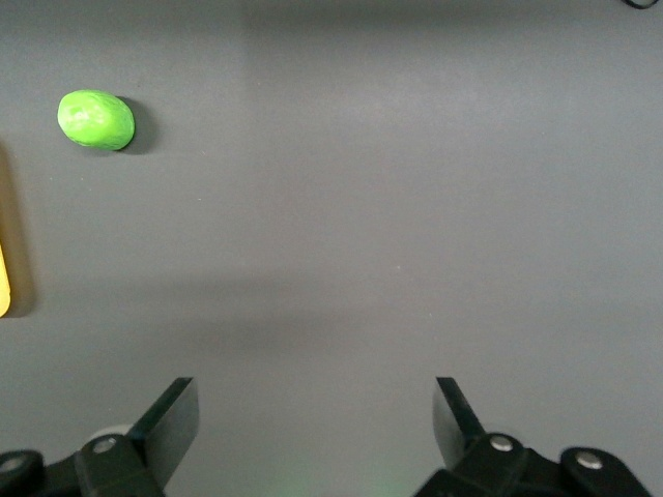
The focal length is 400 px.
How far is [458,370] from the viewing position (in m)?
0.606

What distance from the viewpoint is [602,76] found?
515 mm

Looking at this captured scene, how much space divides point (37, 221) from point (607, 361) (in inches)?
33.86

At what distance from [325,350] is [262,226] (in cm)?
20.7

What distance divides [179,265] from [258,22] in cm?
34.3

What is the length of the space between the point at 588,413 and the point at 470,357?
21.5cm

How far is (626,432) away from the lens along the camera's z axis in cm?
62.6

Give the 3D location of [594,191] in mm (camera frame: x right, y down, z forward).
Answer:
(357, -81, 546)

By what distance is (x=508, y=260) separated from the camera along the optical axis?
1.864 ft

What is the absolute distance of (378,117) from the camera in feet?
1.732

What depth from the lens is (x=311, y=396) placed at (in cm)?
61.7

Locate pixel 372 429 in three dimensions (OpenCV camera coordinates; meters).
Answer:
(0.060, 0.282, 0.629)

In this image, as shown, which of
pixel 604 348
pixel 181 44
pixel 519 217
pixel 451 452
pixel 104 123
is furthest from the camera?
pixel 604 348

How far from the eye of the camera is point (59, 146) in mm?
539

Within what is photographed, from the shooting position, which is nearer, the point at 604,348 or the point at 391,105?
the point at 391,105

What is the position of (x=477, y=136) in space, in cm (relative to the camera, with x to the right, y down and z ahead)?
(19.0, -15.2, 53.2)

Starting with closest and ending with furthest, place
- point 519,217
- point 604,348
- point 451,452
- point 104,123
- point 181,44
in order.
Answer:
1. point 451,452
2. point 104,123
3. point 181,44
4. point 519,217
5. point 604,348

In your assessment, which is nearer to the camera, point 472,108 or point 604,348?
point 472,108

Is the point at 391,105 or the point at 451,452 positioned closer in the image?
the point at 451,452

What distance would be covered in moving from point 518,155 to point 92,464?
1.855 ft

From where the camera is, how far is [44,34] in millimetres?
510

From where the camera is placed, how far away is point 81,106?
0.460 meters

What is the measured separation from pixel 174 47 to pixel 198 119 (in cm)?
9.3
